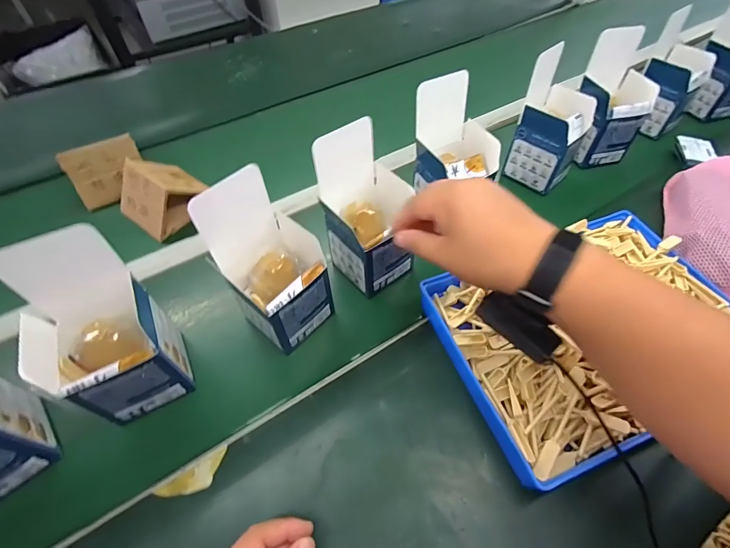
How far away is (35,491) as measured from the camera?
16.06 inches

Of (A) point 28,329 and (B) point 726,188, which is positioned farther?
(B) point 726,188

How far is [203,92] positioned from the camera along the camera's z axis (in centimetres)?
127.4

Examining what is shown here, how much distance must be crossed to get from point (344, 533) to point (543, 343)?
237mm

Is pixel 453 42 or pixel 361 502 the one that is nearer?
pixel 361 502

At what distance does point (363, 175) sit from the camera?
17.91 inches

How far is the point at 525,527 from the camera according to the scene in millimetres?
333

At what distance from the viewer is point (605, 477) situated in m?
0.339

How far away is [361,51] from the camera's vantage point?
884 mm

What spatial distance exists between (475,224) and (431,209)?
3.9 centimetres

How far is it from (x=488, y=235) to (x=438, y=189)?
0.056 m

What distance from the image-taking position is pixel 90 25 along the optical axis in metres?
2.002

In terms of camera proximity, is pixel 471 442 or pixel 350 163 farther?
pixel 350 163

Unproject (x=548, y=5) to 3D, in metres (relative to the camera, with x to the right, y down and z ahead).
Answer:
(0.518, -0.754, 1.036)

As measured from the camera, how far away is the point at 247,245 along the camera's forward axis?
412mm

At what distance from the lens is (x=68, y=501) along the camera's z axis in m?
0.439

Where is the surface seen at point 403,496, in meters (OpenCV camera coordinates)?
(0.035, 0.204, 0.345)

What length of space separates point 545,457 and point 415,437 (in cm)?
11.9

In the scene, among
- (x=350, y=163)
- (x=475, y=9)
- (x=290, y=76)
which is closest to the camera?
(x=350, y=163)

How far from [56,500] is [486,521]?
1.518 ft

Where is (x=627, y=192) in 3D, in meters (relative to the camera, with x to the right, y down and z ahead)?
(0.458, -0.143, 0.642)

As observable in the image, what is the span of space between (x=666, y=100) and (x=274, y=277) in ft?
2.374

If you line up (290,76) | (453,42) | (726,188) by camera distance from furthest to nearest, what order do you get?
1. (453,42)
2. (290,76)
3. (726,188)
